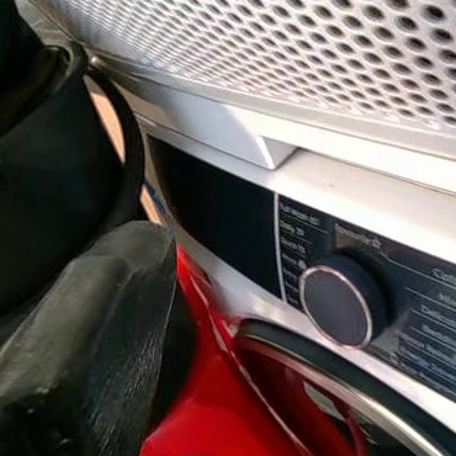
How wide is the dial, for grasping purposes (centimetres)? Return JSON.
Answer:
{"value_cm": 4.6}
